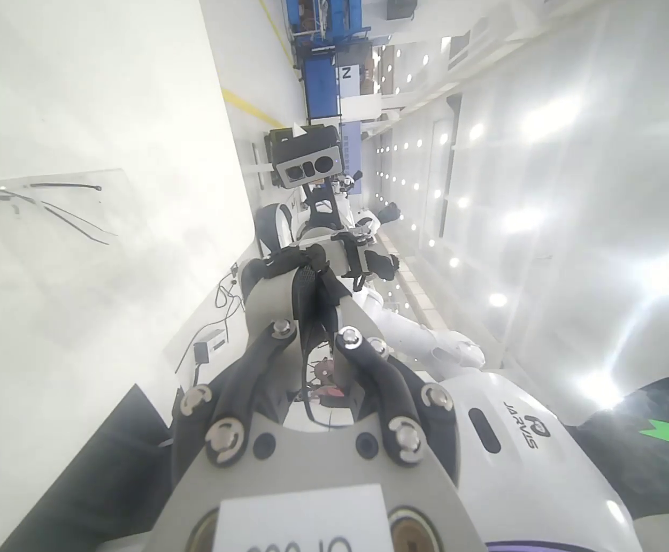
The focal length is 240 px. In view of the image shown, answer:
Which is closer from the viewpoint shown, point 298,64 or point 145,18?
point 145,18

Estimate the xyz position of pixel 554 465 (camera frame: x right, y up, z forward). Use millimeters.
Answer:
(308, -268, 355)

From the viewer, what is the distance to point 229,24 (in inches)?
88.29

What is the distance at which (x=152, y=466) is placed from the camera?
59.8 centimetres

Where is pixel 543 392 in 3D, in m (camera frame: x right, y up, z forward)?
(3.379, -1.901, 4.093)

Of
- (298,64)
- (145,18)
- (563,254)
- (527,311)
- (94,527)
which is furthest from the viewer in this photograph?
(298,64)

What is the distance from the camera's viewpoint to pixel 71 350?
21.4cm

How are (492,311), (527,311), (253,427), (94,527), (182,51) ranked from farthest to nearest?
(492,311)
(527,311)
(94,527)
(182,51)
(253,427)

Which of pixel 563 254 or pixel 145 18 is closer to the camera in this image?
pixel 145 18

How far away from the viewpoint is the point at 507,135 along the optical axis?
4353 mm

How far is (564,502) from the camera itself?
327 mm

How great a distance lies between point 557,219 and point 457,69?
3.59 metres

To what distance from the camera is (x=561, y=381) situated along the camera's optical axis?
3.83 metres

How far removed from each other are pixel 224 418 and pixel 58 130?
1.084 ft

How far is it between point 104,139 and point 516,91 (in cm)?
587.3

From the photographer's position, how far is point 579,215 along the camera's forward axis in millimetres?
3479

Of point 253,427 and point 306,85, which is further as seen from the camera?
point 306,85

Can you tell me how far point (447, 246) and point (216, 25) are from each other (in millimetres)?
5622

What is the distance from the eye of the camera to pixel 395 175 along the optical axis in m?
6.97

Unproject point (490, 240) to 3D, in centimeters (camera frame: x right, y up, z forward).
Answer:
(300.9, 67.6, 482.0)

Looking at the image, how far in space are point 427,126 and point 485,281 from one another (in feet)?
13.70

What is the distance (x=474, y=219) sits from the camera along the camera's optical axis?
5.12 meters

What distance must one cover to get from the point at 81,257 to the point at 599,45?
5.43 m
